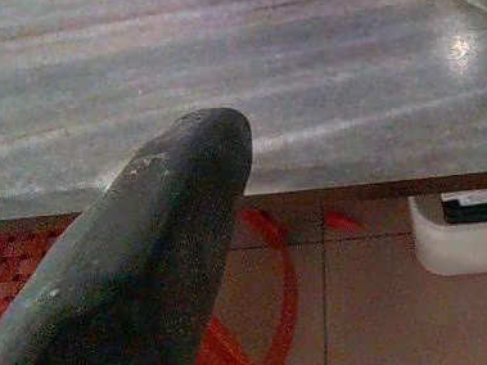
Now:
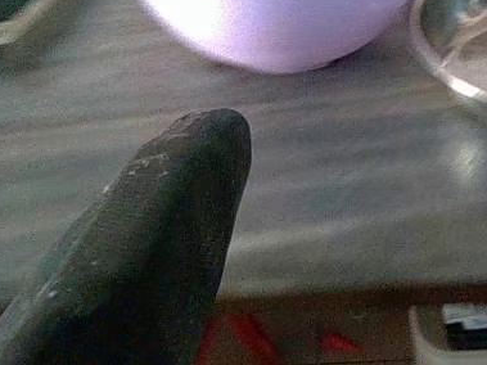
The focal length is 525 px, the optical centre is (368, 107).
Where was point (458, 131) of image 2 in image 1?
[452, 22]
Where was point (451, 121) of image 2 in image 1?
[445, 11]
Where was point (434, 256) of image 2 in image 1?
[430, 153]
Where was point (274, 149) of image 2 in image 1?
[260, 50]
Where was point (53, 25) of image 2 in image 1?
out of view
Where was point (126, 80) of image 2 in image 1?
out of view
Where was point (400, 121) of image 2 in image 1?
[391, 14]
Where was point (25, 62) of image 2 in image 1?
out of view
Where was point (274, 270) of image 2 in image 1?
[269, 174]
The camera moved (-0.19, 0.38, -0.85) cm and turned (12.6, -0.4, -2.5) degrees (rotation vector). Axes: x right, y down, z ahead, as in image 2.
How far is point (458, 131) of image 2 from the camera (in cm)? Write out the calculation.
In image 1: (452, 22)
Lens distortion: small
Without the rotation = (452, 22) rotated by (-12.6, 0.4, 2.5) degrees = (456, 142)
Shift in y = 142 - 131 = 11 px
Pixels from centre = 142 - 107 = 35 px
Depth = (focal length * move down - pixels from centre * move ahead) / shift = (525 * 0.38 - 35 * (-0.85)) / 11 = (199.5 - (-29.75)) / 11 = 229.25 / 11 = 20.8 cm
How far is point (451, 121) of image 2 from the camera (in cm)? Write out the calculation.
In image 1: (445, 11)
Lens distortion: small
Without the rotation = (445, 11) rotated by (-12.6, 0.4, 2.5) degrees = (449, 131)
Shift in y = 131 - 121 = 10 px
Pixels from centre = 131 - 107 = 24 px
Depth = (focal length * move down - pixels from centre * move ahead) / shift = (525 * 0.38 - 24 * (-0.85)) / 10 = (199.5 - (-20.4)) / 10 = 219.9 / 10 = 22.0 cm
